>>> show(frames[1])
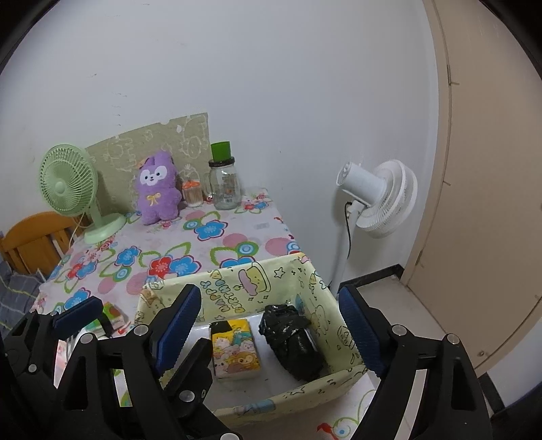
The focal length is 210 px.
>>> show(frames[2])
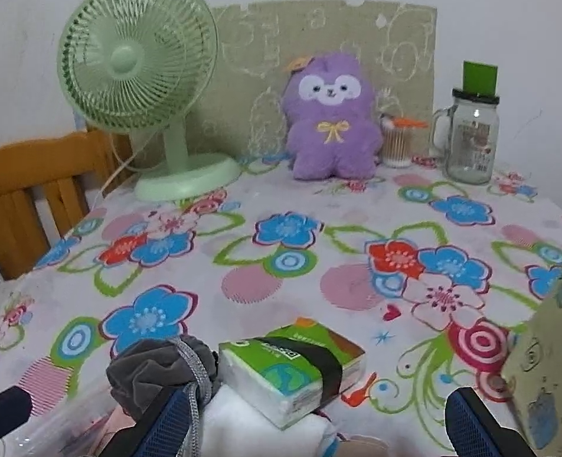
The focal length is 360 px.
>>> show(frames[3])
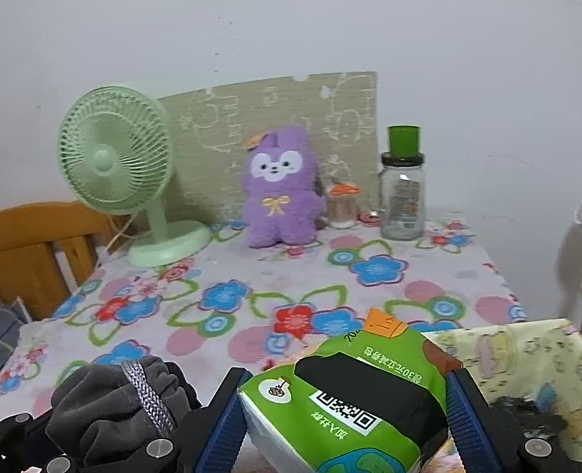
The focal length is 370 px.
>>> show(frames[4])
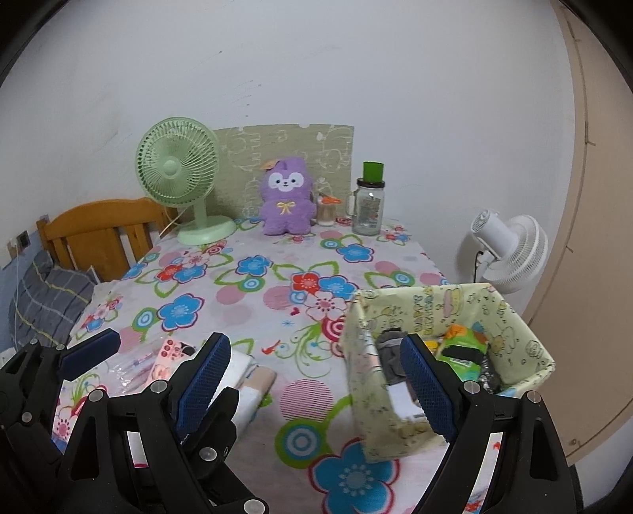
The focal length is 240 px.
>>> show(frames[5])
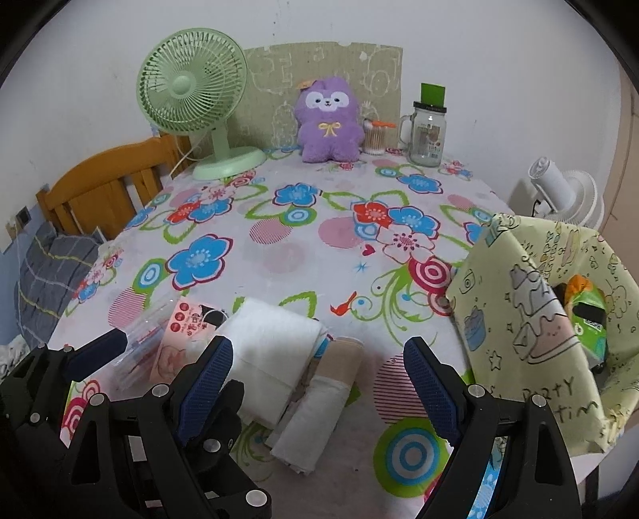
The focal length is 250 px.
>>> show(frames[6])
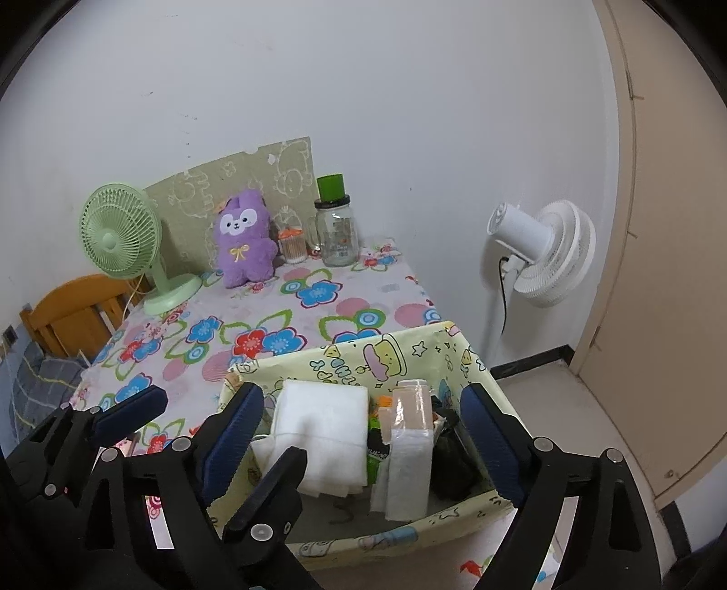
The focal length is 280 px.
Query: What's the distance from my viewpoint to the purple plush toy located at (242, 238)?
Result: approx. 53.9 centimetres
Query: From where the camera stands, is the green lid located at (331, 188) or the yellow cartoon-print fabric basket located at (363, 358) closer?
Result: the yellow cartoon-print fabric basket
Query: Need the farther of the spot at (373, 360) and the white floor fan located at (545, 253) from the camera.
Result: the white floor fan located at (545, 253)
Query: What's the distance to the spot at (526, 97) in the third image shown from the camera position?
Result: approx. 58.1 centimetres
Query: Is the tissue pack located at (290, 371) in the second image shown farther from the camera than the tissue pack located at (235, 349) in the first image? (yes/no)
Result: no
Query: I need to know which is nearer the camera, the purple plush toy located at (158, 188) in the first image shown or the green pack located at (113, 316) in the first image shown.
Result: the green pack
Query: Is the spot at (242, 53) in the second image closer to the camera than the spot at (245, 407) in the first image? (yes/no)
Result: no
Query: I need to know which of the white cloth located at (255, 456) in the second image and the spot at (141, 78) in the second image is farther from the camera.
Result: the spot at (141, 78) in the second image
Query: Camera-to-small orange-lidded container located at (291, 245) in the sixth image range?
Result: approx. 59.7 centimetres
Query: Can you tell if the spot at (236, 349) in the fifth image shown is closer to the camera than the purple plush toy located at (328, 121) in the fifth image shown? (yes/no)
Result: yes
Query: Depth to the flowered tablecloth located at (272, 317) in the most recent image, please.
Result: approx. 44.8 centimetres
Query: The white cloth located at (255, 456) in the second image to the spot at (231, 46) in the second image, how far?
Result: approx. 60.4 centimetres
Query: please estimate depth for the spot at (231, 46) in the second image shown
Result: approx. 57.1 centimetres
